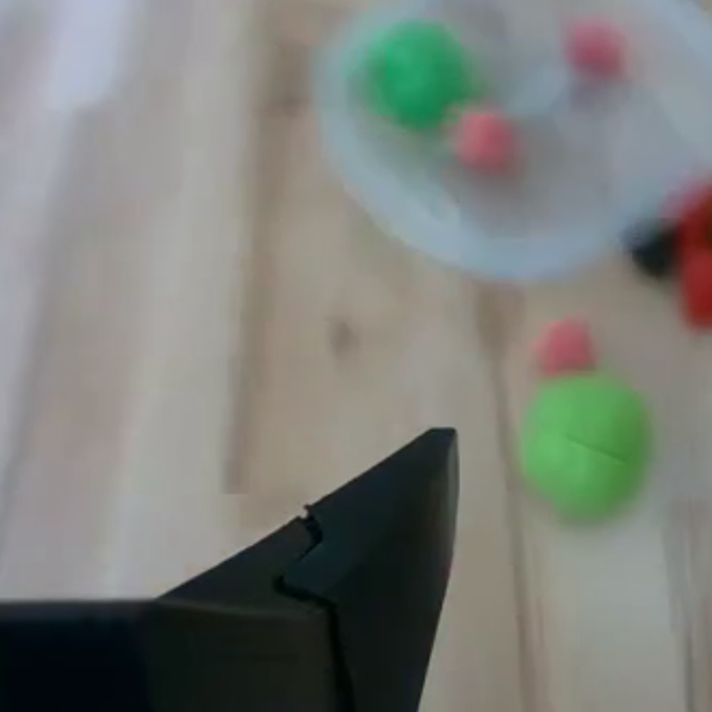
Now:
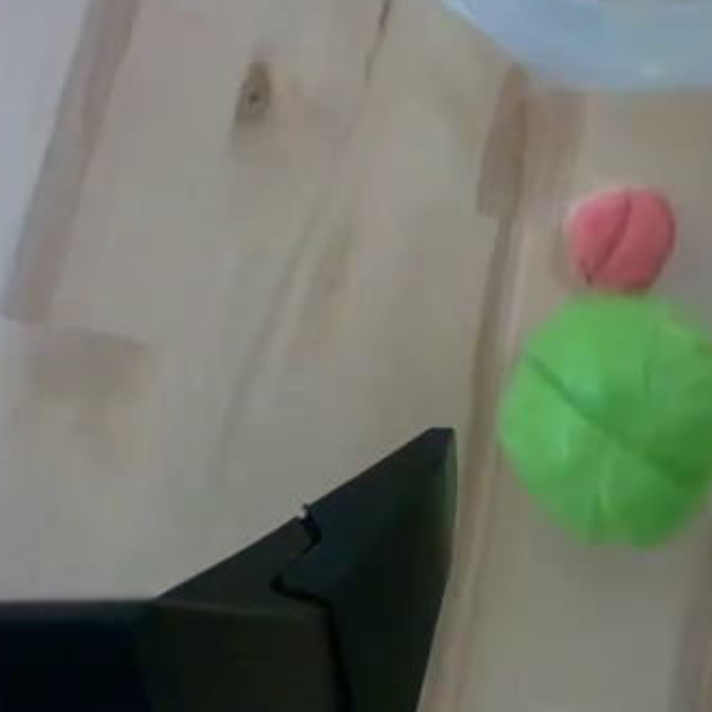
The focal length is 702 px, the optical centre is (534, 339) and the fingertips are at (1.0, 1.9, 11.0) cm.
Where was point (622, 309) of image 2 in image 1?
[575, 381]
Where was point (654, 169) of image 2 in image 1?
[575, 314]
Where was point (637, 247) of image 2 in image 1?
[571, 349]
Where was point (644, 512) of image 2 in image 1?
[605, 476]
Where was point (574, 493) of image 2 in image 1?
[567, 477]
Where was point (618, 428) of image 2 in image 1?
[581, 438]
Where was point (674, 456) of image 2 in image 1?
[612, 444]
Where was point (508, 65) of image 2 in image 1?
[477, 287]
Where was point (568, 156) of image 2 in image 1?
[523, 321]
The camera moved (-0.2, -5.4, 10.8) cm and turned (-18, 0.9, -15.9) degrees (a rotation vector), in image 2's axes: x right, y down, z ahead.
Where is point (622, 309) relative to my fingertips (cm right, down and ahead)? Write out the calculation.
Same point in image 1: (575, 381)
Lens distortion: small
Without the rotation = (575, 381) rotated by (18, -0.9, 15.9) degrees = (583, 168)
Disparity in y = 168 − 309 = -141 px
Pixels from centre = 168 − 339 = -171 px
Depth = (focal length × move down − pixels from centre × move ahead) ÷ disparity = (702 × (-5.4) − (-171) × 10.8) ÷ (-141) = (-3790.8 − (-1846.8)) ÷ (-141) = -1944 ÷ (-141) = 13.8 cm
Right of the camera = (x − centre x) × depth ÷ focal length = (622 − 534) × 13.8 ÷ 702 = 1.7 cm
Down from the camera = (y − centre y) × depth ÷ focal length = (309 − 339) × 13.8 ÷ 702 = -0.6 cm
Offset = (right, down, depth) − fingertips = (1.7, -0.6, 13.8) − (1.0, 1.9, 11.0) = (0.7, -2.5, 2.8) cm
Between the fingers? no
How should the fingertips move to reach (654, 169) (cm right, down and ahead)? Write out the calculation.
Same point in image 1: (575, 314)
Lens distortion: small
Without the rotation = (575, 314) rotated by (18, -0.9, 15.9) degrees = (604, 98)
Disparity in y = 98 − 169 = -71 px
Pixels from centre = 98 − 339 = -241 px
Depth = (focal length × move down − pixels from centre × move ahead) ÷ disparity = (702 × (-5.4) − (-241) × 10.8) ÷ (-71) = (-3790.8 − (-2602.8)) ÷ (-71) = -1188 ÷ (-71) = 16.7 cm
Right of the camera = (x − centre x) × depth ÷ focal length = (654 − 534) × 16.7 ÷ 702 = 2.9 cm
Down from the camera = (y − centre y) × depth ÷ focal length = (169 − 339) × 16.7 ÷ 702 = -4.0 cm
Offset = (right, down, depth) − fingertips = (2.9, -4.0, 16.7) − (1.0, 1.9, 11.0) = (1.9, -5.9, 5.7) cm
Between the fingers? no
